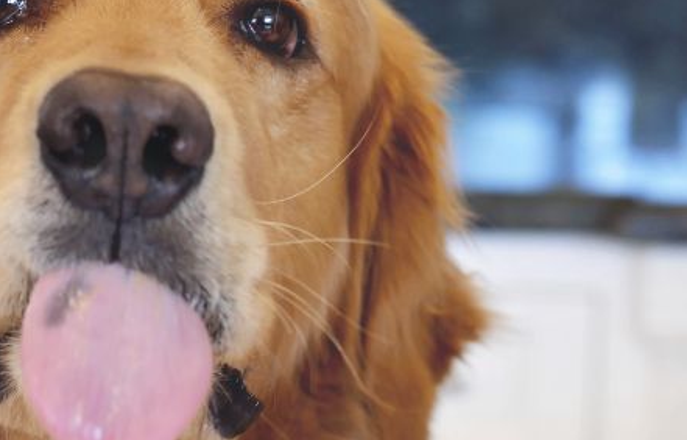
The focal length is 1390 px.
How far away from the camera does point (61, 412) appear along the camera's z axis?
2.33 ft

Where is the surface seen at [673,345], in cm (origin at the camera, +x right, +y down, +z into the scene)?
(49, 19, 203)

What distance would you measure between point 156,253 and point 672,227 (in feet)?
4.30

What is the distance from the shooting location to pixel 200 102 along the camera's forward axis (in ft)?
2.58

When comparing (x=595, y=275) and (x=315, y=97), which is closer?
(x=315, y=97)

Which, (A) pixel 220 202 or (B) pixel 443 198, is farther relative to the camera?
(B) pixel 443 198

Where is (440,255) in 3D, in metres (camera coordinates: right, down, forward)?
(0.08, 0.03, 1.11)

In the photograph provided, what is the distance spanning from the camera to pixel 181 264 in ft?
2.61

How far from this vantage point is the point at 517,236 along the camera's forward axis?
6.56ft

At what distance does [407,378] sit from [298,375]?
9 cm

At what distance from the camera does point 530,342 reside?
6.65 ft

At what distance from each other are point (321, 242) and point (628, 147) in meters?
1.64

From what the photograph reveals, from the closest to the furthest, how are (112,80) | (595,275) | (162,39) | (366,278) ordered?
(112,80)
(162,39)
(366,278)
(595,275)

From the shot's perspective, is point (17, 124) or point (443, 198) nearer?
point (17, 124)

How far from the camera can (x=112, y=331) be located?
0.74 m

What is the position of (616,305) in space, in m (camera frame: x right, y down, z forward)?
(0.40, 0.13, 2.02)

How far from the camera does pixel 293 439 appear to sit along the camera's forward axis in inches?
39.0

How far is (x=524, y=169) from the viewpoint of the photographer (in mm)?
2246

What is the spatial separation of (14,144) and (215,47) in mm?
169

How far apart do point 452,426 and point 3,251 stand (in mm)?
1343

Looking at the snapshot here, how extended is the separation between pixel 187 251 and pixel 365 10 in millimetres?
330

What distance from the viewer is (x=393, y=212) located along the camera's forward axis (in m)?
1.11

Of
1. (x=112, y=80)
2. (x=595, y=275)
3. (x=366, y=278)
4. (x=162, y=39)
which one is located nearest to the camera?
(x=112, y=80)
